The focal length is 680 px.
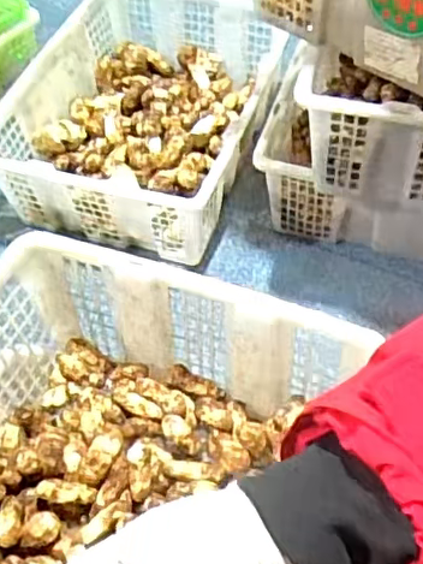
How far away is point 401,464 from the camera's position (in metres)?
0.29

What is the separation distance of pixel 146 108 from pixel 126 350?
1.699 ft

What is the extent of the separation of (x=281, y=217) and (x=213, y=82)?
317mm

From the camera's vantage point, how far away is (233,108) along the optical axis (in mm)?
1147

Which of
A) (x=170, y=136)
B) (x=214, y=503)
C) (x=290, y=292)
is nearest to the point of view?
(x=214, y=503)

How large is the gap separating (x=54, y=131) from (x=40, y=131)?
0.02m

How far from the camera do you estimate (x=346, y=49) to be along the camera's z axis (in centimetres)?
74.6

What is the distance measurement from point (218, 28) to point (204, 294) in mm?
747

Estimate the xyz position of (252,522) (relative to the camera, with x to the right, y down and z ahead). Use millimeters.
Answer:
(18, 106, 300)

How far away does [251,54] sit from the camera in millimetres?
1202

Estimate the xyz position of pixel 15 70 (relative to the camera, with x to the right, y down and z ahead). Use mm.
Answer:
(-314, -339, 1118)

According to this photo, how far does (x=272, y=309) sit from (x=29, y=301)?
23.5 centimetres

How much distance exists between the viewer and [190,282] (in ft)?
1.93

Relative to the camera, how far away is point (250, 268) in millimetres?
998

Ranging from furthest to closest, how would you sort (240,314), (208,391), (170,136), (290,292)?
(170,136)
(290,292)
(208,391)
(240,314)

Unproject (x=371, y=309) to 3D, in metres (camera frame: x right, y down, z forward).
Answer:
(0.221, 0.038, 0.932)

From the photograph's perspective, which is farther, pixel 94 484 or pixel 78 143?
pixel 78 143

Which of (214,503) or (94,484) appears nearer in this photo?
(214,503)

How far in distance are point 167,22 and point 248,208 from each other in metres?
0.39

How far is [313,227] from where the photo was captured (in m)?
1.00

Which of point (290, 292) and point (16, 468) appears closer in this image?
point (16, 468)

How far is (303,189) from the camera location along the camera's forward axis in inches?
36.29

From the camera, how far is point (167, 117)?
1082 millimetres
